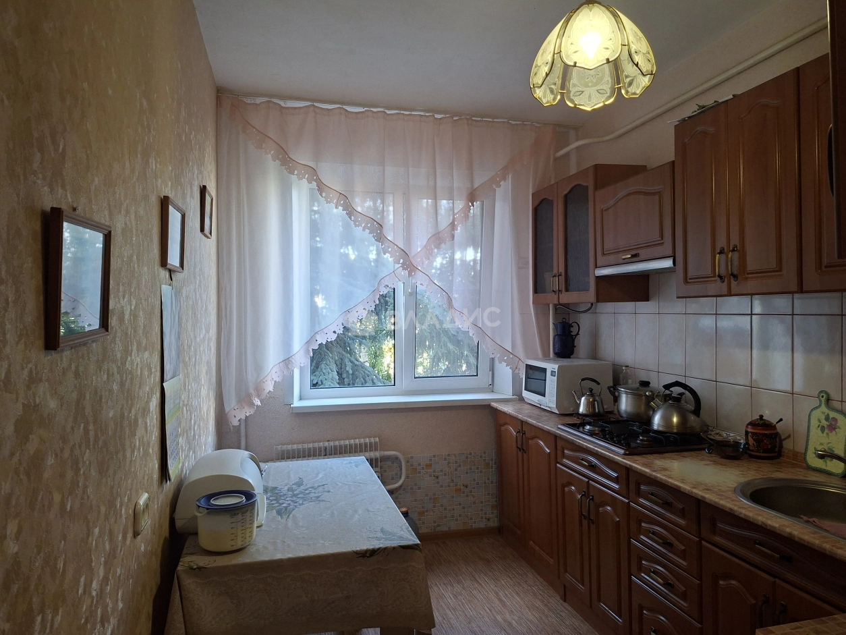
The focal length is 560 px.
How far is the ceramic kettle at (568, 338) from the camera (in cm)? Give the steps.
Edge pixels: (565, 318), (565, 358)
Real size ~ 25.9 cm
Size in the image = 358 - 318 = 40 px
Distance from the camera = focal length * real size / size in the image = 560 * 25.9 / 40 = 362.6 cm
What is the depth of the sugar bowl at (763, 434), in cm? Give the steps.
Edge pixels: (761, 414), (761, 459)
Real size ~ 18.0 cm
Size in the image = 459 - 414 = 45 px
Distance from the camera = focal length * real size / size in the image = 560 * 18.0 / 45 = 224.0 cm
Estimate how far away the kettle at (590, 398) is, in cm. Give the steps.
Edge pixels: (588, 376), (588, 416)
Real size ~ 22.1 cm
Size in the image = 416 - 376 = 40 px
Distance from the camera = focal length * real size / size in the image = 560 * 22.1 / 40 = 309.4 cm
